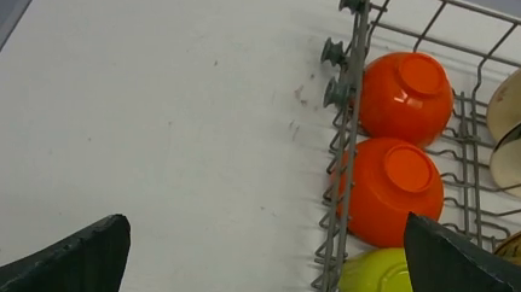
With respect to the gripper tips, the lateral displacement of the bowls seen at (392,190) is 10.0 cm to the right.
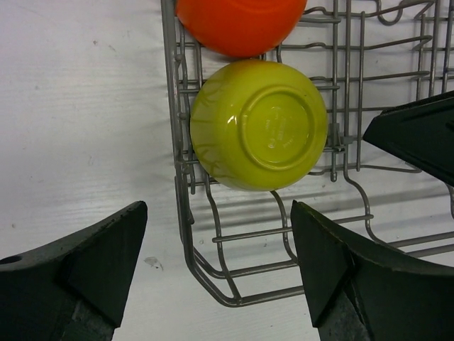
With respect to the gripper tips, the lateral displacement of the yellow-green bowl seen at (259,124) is 2.8 cm to the right.
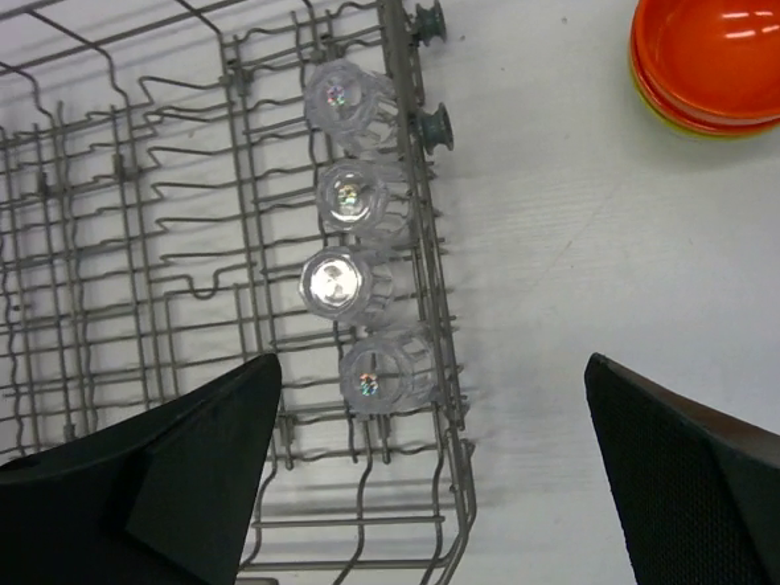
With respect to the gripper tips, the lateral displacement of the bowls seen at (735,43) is 17.8 cm to the right.
